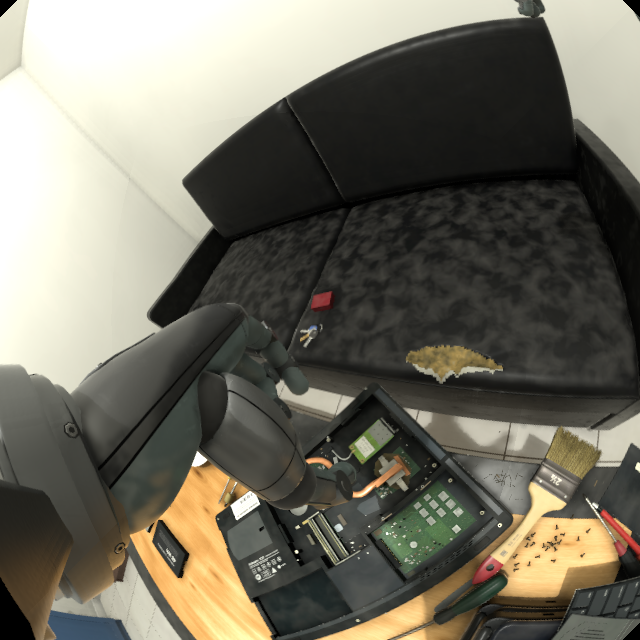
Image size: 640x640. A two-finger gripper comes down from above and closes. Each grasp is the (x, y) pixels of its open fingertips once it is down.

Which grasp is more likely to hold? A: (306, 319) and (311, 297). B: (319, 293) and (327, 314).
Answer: B

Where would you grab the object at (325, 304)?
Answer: [[321, 317], [326, 290]]

